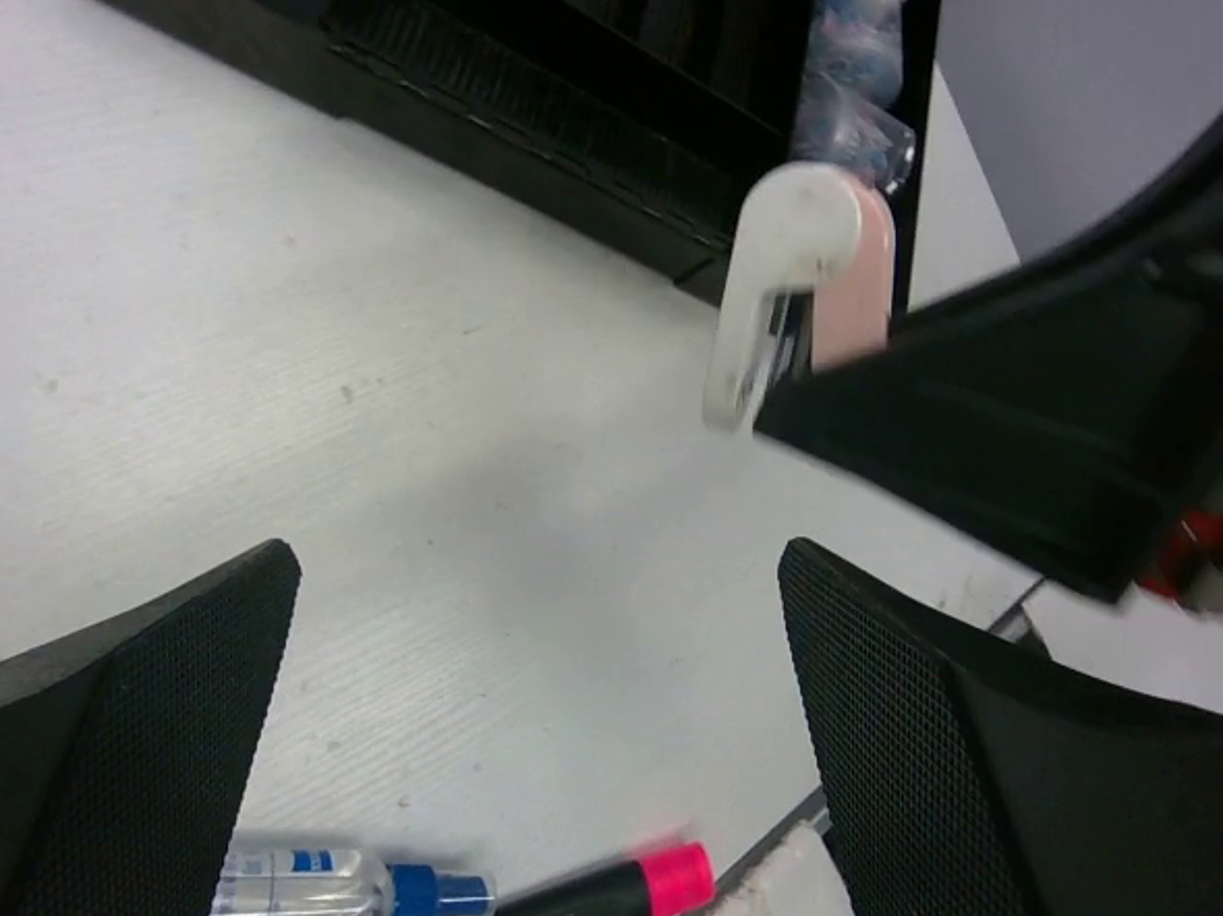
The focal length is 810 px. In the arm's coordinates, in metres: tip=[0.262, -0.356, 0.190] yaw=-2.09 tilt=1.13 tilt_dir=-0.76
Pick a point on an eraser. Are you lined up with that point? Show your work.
Eraser: pixel (819, 276)
Spot straight below the gripper: (329, 630)
Gap right in the image ≈ 0.057 m
Gap up in the image ≈ 0.069 m
Image right, in the arm's axes = (cos(yaw), sin(yaw)) = (cos(-2.09), sin(-2.09)) = (-0.496, -0.868)
Image up, in the arm's axes = (-sin(yaw), cos(yaw)) = (0.868, -0.496)
Move = gap right * image right + gap up * image up = 0.057 * (-0.496, -0.868) + 0.069 * (0.868, -0.496) = (0.032, -0.084) m
New position = tip + move = (0.262, -0.356) + (0.032, -0.084) = (0.294, -0.440) m
Distance to move = sqrt(0.032^2 + (-0.084)^2) = 0.090 m
Lined up (within 0.02 m)? 0.090 >= 0.02, so no
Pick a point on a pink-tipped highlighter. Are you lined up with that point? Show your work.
Pink-tipped highlighter: pixel (591, 904)
Spot straight below the gripper: (329, 630)
Gap right in the image ≈ 0.108 m
Gap up in the image ≈ -0.106 m
Image right, in the arm's axes = (cos(yaw), sin(yaw)) = (cos(-2.09), sin(-2.09)) = (-0.496, -0.868)
Image up, in the arm's axes = (-sin(yaw), cos(yaw)) = (0.868, -0.496)
Move = gap right * image right + gap up * image up = 0.108 * (-0.496, -0.868) + (-0.106) * (0.868, -0.496) = (-0.146, -0.041) m
New position = tip + move = (0.262, -0.356) + (-0.146, -0.041) = (0.116, -0.397) m
Distance to move = sqrt((-0.146)^2 + (-0.041)^2) = 0.152 m
Lined up (within 0.02 m)? 0.152 >= 0.02, so no
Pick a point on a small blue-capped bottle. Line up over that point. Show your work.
Small blue-capped bottle: pixel (343, 890)
Spot straight below the gripper: (329, 630)
Gap right in the image ≈ 0.006 m
Gap up in the image ≈ -0.087 m
Image right, in the arm's axes = (cos(yaw), sin(yaw)) = (cos(-2.09), sin(-2.09)) = (-0.496, -0.868)
Image up, in the arm's axes = (-sin(yaw), cos(yaw)) = (0.868, -0.496)
Move = gap right * image right + gap up * image up = 0.006 * (-0.496, -0.868) + (-0.087) * (0.868, -0.496) = (-0.078, 0.038) m
New position = tip + move = (0.262, -0.356) + (-0.078, 0.038) = (0.184, -0.318) m
Distance to move = sqrt((-0.078)^2 + 0.038^2) = 0.087 m
Lined up before moving (within 0.02 m)? 0.087 >= 0.02, so no
